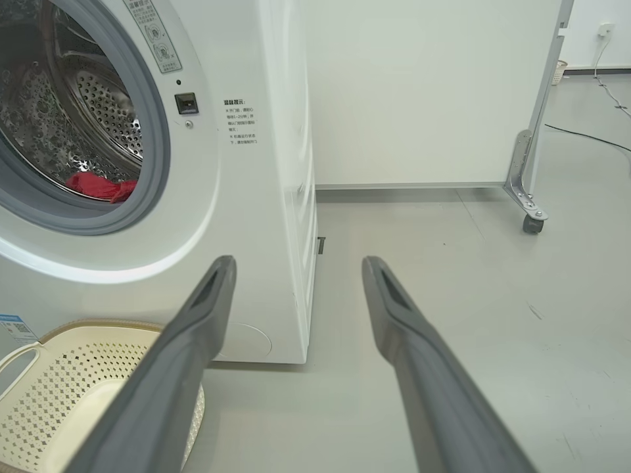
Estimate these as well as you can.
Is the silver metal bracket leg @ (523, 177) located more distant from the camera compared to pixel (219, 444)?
Yep
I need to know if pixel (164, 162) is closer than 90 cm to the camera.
Yep
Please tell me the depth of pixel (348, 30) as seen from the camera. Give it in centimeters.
78.6 cm
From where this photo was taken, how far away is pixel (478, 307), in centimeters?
66.6 cm
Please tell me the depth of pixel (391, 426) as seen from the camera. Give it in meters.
0.468 m
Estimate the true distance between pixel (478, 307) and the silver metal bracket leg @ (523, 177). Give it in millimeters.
498 mm
